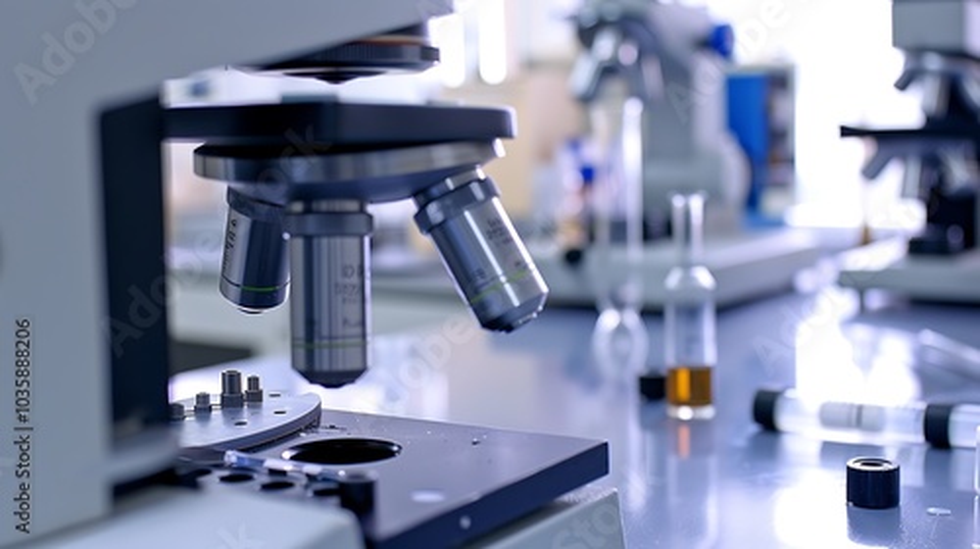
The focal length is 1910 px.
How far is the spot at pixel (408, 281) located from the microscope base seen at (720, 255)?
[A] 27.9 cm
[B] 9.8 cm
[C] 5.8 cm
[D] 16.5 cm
[A]
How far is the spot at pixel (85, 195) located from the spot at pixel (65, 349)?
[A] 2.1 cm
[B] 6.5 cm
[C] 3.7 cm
[B]
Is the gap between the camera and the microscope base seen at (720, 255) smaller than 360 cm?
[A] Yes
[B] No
[A]
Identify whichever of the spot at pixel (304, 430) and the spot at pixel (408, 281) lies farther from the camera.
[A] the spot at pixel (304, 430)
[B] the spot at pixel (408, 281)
[B]
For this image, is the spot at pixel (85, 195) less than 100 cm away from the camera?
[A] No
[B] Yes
[B]
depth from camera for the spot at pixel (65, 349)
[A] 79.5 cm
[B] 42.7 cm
[A]
